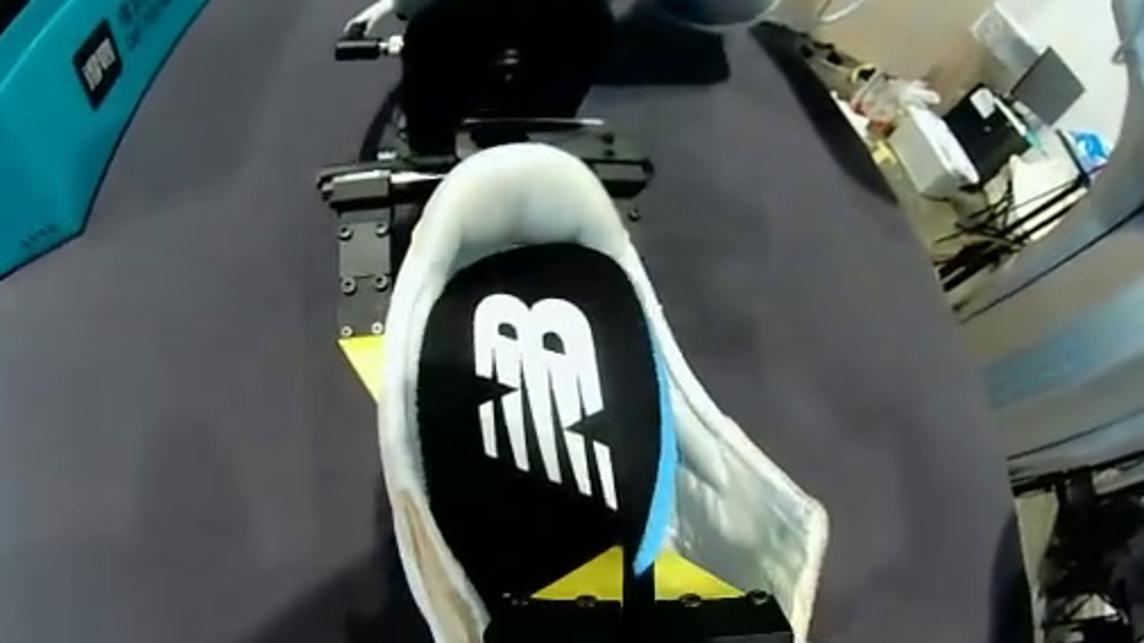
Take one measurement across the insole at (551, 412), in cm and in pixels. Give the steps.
Actual span ≈ 6.0 cm
Opposite edges: (421, 454), (663, 377)
Span in the image = √((663 - 421)² + (454 - 377)²) = 254 px
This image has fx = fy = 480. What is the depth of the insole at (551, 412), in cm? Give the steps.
Distance = focal length · actual span / span in the image = 480 · 6.0 / 254 = 11.3 cm
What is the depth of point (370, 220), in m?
0.147
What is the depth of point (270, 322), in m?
0.174
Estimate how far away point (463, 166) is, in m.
0.101
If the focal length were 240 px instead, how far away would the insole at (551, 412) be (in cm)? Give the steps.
Distance = focal length · actual span / span in the image = 240 · 6.0 / 254 = 5.7 cm
